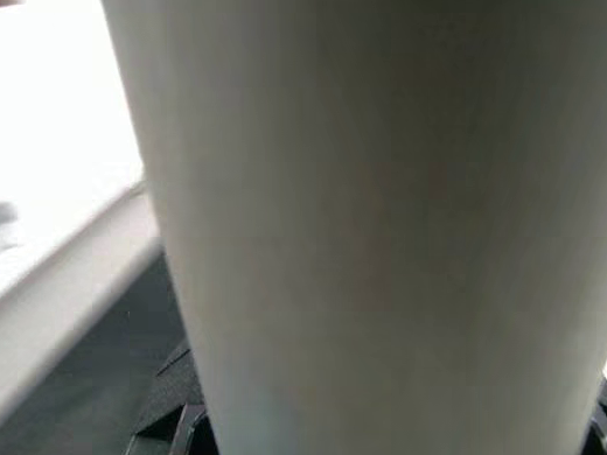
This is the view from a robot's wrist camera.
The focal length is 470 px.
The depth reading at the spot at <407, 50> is 4 cm.
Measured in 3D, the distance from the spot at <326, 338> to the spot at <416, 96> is 3 cm.
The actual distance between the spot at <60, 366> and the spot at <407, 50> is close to 33 cm.
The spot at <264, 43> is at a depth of 4 cm.
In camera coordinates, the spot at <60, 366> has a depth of 31 cm.
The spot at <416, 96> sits 4 cm from the camera.
